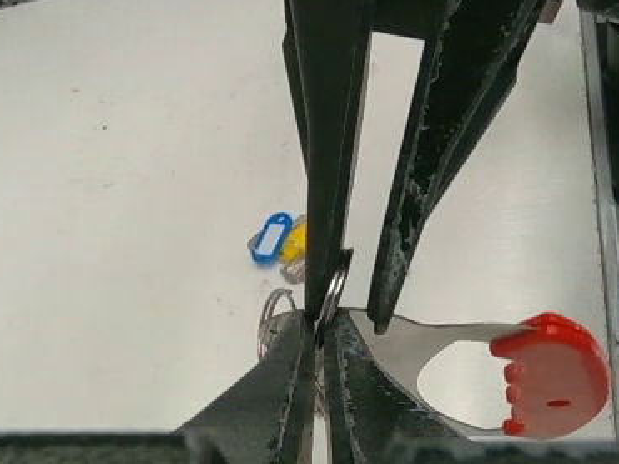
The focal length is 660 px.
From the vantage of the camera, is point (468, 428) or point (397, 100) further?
point (397, 100)

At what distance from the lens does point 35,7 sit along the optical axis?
2.639ft

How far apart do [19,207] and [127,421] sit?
270 mm

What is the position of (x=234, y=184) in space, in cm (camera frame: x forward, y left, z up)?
(55.1, 6.2, 4.0)

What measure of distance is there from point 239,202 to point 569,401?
396mm

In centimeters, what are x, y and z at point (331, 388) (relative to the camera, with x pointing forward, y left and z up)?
(9.9, -0.3, -2.4)

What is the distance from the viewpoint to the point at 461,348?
41.5 cm

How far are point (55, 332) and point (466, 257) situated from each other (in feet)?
1.111

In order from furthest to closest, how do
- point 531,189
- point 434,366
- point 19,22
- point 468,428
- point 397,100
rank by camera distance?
point 19,22 > point 397,100 > point 531,189 > point 434,366 > point 468,428

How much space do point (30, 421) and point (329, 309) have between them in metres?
0.453

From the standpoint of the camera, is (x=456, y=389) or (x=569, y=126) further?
(x=569, y=126)

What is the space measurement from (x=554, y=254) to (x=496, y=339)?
0.945 ft

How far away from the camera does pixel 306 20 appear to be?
0.381 feet

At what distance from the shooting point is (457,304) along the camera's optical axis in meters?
0.430

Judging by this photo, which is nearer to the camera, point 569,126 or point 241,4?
point 569,126

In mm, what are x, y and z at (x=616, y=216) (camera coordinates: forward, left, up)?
(425, -202, 10)

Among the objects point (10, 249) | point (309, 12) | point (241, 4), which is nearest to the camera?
point (309, 12)

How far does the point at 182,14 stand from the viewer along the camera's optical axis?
690 mm

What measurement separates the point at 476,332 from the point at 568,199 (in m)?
0.312

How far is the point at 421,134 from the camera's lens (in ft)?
0.389

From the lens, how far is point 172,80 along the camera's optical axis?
25.35 inches

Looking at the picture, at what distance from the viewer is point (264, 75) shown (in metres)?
0.601

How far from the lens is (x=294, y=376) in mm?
101
